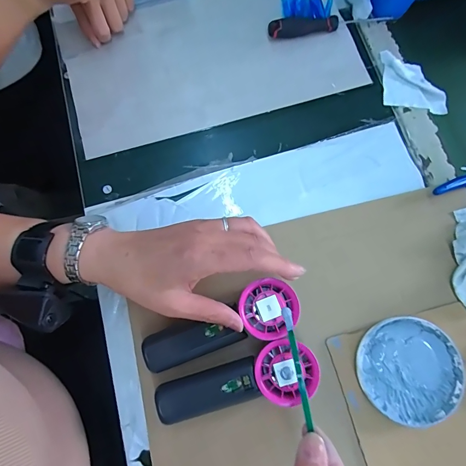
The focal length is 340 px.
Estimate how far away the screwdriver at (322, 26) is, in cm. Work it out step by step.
Edges: (267, 25), (392, 19)
Real size across the view ≈ 16.7 cm
Size in the image = √((392 − 267)² + (25 − 19)²) = 125 px
Distance = focal length × real size / size in the image = 340 × 16.7 / 125 = 45.4 cm
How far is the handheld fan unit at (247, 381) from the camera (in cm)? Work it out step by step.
Edges: (155, 392), (319, 368)
Real size across the view ≈ 16.1 cm
Size in the image = √((319 − 155)² + (392 − 368)²) = 166 px
Distance = focal length × real size / size in the image = 340 × 16.1 / 166 = 33.0 cm
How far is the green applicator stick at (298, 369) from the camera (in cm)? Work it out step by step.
Edges: (285, 307), (310, 432)
Real size across the view ≈ 9.4 cm
Size in the image = √((310 − 285)² + (432 − 307)²) = 127 px
Distance = focal length × real size / size in the image = 340 × 9.4 / 127 = 25.2 cm
